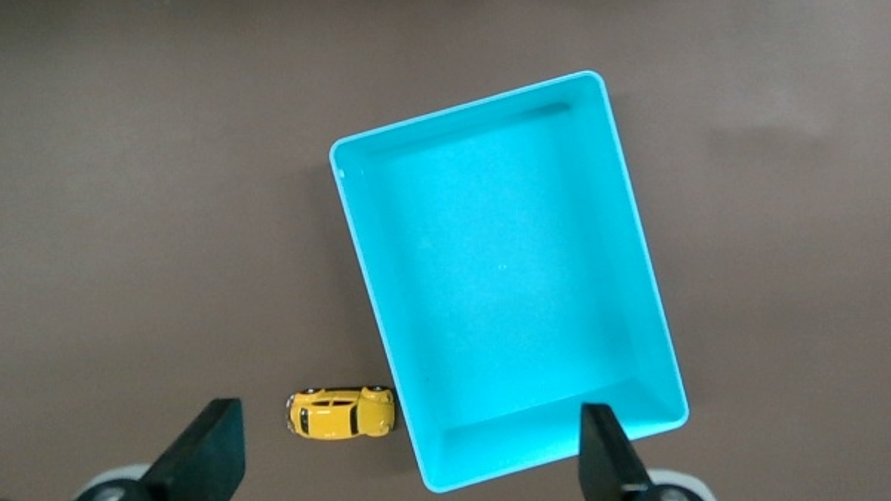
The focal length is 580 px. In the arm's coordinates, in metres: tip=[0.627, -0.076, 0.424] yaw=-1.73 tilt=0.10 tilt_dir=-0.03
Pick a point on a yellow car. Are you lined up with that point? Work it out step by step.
Yellow car: at (329, 412)
Going straight down, the gripper lands at: (445, 256)
Offset right in the image ≈ -0.115 m
Offset up in the image ≈ -0.151 m
Image right, in the arm's axes = (cos(yaw), sin(yaw)) = (cos(-1.73), sin(-1.73)) = (-0.159, -0.987)
Image up, in the arm's axes = (-sin(yaw), cos(yaw)) = (0.987, -0.159)
Move = offset right × image right + offset up × image up = -0.115 × (-0.159, -0.987) + (-0.151) × (0.987, -0.159) = (-0.131, 0.138) m
Goal = tip + move = (0.627, -0.076) + (-0.131, 0.138) = (0.496, 0.062) m
Distance to move = √((-0.131)² + 0.138²) = 0.190 m
Lined up (within 0.02 m)? 0.190 ≥ 0.02, so no
